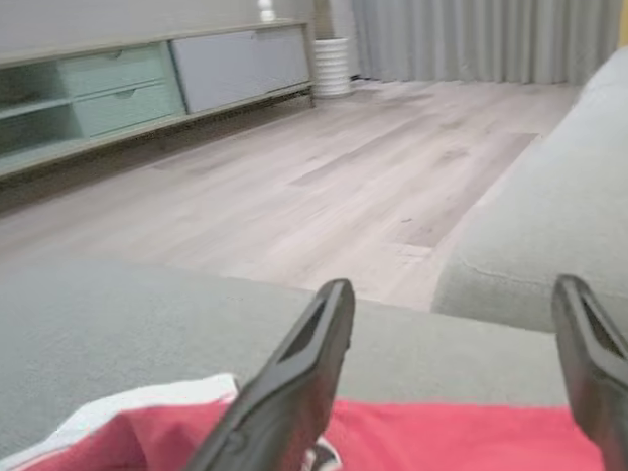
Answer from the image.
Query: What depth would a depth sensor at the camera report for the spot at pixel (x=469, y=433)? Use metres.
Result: 0.23 meters.
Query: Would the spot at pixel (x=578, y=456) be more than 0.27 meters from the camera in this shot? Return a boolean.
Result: False
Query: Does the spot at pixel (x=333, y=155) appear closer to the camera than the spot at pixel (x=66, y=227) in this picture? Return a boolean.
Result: False
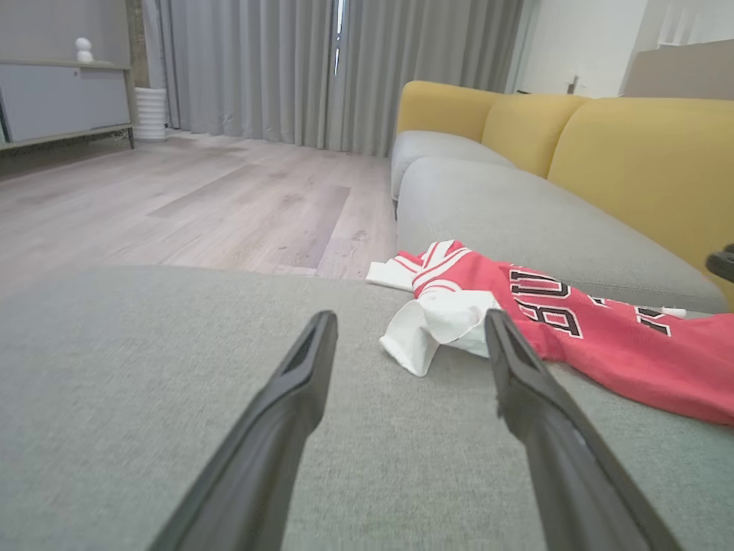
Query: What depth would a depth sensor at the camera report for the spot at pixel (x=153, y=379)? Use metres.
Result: 0.25 meters.
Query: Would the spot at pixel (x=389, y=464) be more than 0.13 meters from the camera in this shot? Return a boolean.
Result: True
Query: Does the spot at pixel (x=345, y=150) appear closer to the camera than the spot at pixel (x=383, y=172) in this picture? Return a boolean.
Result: False
